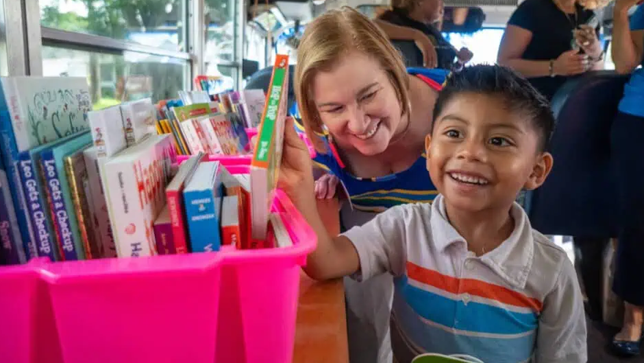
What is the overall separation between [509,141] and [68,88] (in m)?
0.65

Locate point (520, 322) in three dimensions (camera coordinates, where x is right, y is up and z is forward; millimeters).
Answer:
(332, -237, 813)

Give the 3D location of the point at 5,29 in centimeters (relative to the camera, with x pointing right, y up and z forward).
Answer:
(-68, 32, 103)

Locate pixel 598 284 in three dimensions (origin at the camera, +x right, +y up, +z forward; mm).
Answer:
(1257, -467, 2210)

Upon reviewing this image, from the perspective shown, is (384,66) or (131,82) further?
(131,82)

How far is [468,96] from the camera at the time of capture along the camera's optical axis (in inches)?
32.3

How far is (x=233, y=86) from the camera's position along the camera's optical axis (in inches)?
156

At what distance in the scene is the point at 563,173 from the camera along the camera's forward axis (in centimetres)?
204

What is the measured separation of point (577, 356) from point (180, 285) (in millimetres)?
684

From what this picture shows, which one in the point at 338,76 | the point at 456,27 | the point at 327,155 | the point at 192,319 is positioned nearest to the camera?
the point at 192,319

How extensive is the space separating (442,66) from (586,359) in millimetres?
1975

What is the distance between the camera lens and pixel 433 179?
0.86 m

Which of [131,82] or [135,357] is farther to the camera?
[131,82]

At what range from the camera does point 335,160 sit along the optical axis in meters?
1.27

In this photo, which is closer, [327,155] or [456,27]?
[327,155]

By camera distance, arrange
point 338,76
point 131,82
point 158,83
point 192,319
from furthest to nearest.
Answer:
1. point 158,83
2. point 131,82
3. point 338,76
4. point 192,319

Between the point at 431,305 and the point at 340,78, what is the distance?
50cm

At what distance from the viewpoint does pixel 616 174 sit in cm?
185

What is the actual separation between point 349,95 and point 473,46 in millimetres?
4130

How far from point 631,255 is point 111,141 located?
1.95 m

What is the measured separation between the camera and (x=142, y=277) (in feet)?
1.47

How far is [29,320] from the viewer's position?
1.52 ft

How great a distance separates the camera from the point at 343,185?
1.15 m
